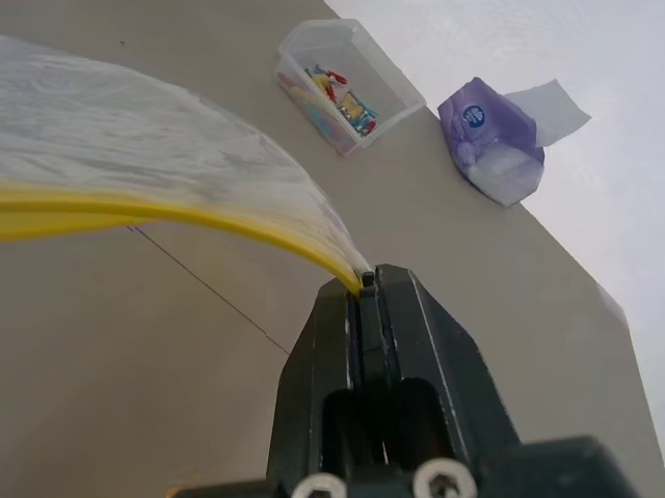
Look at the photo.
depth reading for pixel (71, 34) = 0.211 m
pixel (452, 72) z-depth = 0.639 m
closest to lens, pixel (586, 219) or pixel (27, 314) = Pixel (27, 314)
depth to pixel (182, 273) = 0.183 m
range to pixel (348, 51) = 0.368 m
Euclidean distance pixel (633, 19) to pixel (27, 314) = 0.692 m
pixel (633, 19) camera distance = 0.512 m
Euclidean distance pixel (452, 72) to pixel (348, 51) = 0.338 m
